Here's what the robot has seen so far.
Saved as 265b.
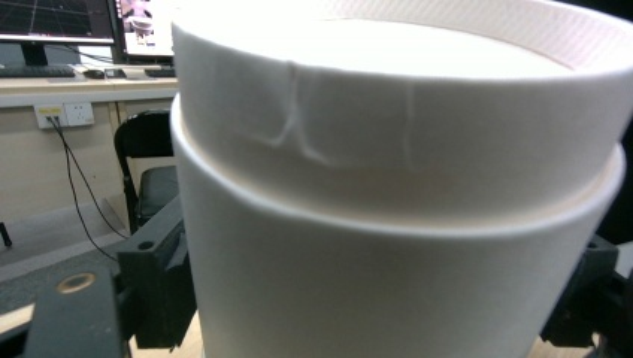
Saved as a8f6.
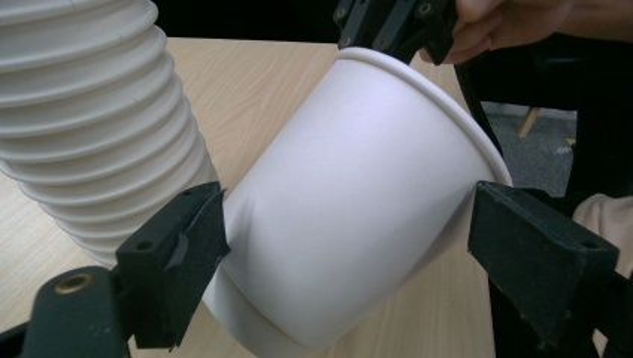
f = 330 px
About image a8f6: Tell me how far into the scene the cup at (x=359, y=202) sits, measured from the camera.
9cm
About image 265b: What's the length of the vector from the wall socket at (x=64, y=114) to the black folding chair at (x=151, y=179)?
39cm
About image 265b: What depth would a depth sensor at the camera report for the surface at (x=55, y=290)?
6cm
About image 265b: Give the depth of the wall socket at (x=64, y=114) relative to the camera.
120cm
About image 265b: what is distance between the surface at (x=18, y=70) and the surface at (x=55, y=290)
167cm
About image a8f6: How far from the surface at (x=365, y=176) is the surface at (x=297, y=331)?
5cm
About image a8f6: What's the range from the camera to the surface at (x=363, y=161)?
9cm
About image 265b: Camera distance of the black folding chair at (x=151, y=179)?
125cm
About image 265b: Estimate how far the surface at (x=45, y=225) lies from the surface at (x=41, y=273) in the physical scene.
34cm
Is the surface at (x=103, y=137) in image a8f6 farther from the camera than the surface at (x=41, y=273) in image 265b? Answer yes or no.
no
